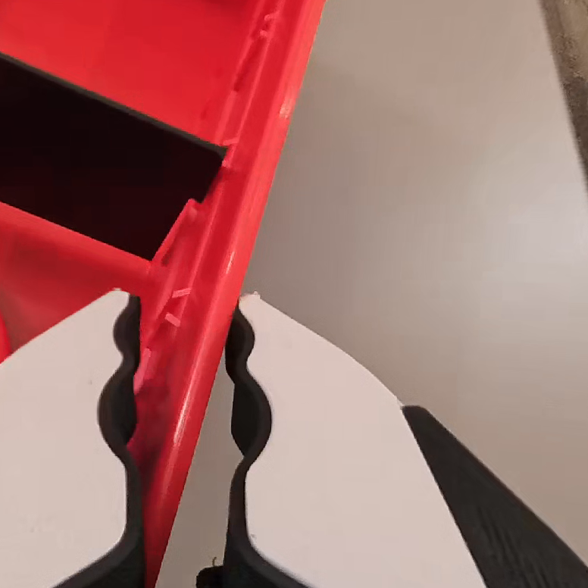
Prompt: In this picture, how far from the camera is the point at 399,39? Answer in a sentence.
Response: The point at 399,39 sits 32.5 cm from the camera.

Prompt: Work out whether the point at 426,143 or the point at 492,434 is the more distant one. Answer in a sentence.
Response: In this photo, of the point at 426,143 and the point at 492,434, the more distant one is the point at 426,143.

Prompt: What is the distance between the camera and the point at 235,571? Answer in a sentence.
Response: The point at 235,571 has a depth from the camera of 7.2 cm.

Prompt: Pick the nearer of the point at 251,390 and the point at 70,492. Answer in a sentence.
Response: Comparing how far the point at 251,390 and the point at 70,492 are from the camera, the nearer is the point at 70,492.

